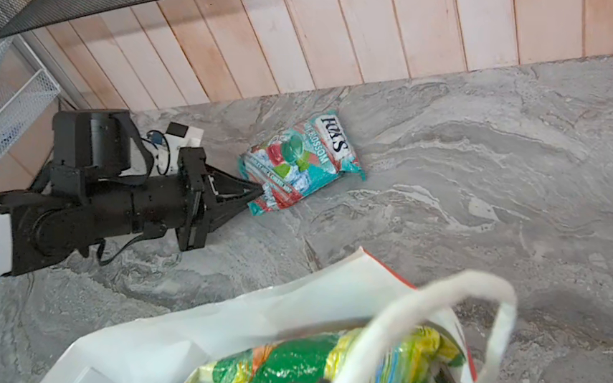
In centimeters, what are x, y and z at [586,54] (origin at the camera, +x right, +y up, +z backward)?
(34.2, 15.9, -57.1)

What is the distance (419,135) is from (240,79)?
0.32m

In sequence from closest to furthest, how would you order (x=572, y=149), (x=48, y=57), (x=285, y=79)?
(x=572, y=149), (x=285, y=79), (x=48, y=57)

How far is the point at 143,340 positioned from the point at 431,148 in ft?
1.34

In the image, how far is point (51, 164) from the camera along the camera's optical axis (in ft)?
1.58

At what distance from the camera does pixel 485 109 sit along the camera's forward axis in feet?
1.91

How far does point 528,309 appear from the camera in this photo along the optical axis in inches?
16.77

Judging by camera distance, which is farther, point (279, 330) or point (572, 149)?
point (572, 149)

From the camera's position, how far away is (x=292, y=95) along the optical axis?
2.455 ft

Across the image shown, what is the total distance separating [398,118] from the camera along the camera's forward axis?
0.63 m

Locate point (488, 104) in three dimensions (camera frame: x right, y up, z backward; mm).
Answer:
(224, 103, -584)

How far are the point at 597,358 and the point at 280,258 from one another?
0.31 m

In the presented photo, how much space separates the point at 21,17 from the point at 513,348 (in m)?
0.71

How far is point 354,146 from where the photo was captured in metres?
0.62

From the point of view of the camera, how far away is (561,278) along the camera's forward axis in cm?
43.1

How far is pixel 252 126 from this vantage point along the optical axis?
0.74 meters

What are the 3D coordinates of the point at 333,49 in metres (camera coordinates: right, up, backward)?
(0.037, 0.195, -0.674)

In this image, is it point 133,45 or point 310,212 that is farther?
point 133,45

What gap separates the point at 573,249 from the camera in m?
0.44

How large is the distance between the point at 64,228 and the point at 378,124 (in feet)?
1.27

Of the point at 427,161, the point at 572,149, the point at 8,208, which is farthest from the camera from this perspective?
the point at 427,161

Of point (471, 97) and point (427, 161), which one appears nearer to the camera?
point (427, 161)

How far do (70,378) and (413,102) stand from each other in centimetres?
49.9
